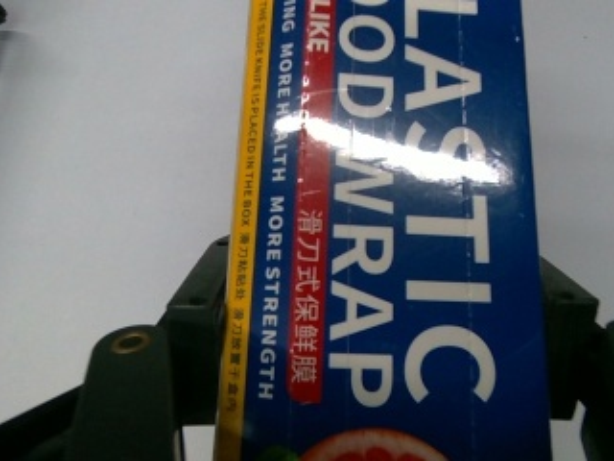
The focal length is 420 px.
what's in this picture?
a blue box of plastic food wrap with white lettering sits between the dark jaws of a gripper, over a plain whitish surface.

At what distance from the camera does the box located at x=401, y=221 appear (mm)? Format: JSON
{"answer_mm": 74}

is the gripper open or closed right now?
it's open, with its jaws apart on either side of the box.

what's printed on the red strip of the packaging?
it has white lettering, including some chinese characters.

